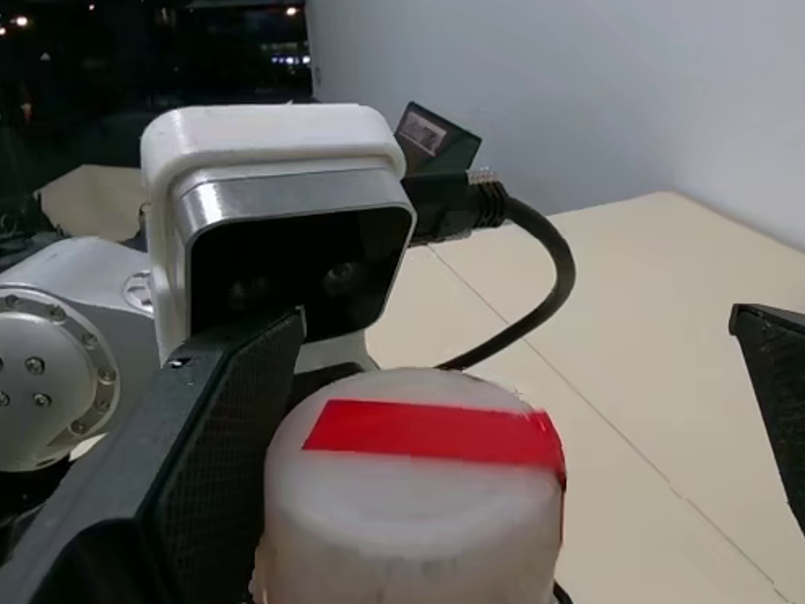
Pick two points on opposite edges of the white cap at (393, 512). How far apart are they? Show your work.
Physical size ≈ 3.8 cm
Edge pixels: (266, 512), (560, 512)
Size in the image = 560 - 266 = 294 px
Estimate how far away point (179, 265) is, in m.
0.105
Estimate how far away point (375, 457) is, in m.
0.084
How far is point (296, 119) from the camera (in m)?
0.115
